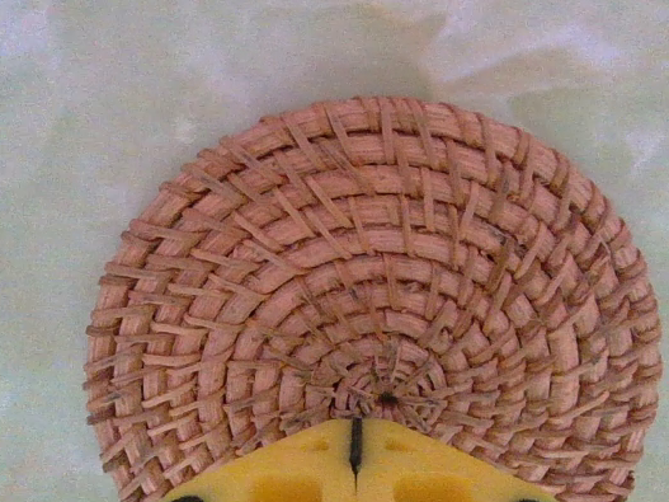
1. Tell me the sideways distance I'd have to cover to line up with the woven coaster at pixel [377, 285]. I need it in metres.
right 0.003
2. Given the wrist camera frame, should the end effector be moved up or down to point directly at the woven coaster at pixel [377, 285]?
up
